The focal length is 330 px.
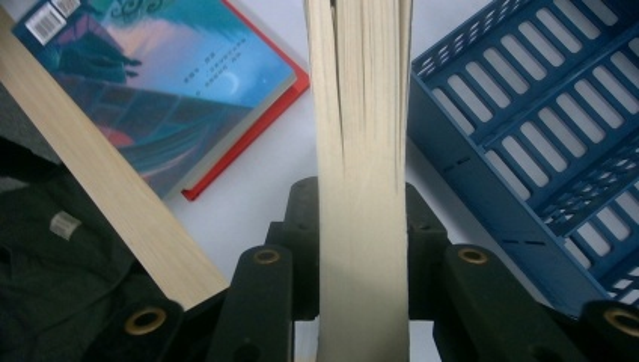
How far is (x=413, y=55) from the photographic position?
0.343m

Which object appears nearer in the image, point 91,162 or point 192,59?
point 192,59

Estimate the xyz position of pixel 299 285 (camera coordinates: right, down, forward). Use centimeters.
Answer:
(-0.5, 2.5, 7.9)

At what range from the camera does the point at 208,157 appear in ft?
0.988

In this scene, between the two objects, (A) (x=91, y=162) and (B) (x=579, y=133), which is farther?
(A) (x=91, y=162)

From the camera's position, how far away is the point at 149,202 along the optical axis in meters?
0.354

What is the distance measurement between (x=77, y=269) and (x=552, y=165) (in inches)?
21.92

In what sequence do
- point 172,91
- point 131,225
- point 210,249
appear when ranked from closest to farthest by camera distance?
1. point 172,91
2. point 210,249
3. point 131,225

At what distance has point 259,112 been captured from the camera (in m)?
0.309

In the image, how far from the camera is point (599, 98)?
1.064ft

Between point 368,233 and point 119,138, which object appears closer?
point 368,233

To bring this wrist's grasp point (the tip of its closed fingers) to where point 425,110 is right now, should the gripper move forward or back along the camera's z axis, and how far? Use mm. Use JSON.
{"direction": "forward", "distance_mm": 149}

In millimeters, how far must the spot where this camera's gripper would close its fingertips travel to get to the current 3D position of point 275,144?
235

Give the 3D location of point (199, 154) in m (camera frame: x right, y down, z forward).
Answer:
(-0.107, -0.024, 0.294)

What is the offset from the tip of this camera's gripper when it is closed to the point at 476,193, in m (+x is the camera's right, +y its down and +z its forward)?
(0.126, 0.004, 0.166)

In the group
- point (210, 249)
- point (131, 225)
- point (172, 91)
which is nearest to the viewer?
point (172, 91)

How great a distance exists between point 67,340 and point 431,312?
1.591ft

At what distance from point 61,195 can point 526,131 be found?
589 millimetres

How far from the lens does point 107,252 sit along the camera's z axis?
1.395ft

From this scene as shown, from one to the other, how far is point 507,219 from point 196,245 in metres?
0.290

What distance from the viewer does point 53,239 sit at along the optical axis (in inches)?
16.67

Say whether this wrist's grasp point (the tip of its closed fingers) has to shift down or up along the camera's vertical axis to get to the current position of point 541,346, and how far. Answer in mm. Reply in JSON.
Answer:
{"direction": "down", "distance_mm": 18}

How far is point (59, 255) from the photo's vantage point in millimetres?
416

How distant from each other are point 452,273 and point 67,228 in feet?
1.669

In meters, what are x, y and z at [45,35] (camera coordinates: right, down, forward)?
(-0.269, -0.144, 0.321)

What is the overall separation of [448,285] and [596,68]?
1.270 ft

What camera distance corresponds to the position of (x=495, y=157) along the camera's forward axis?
32.3 centimetres
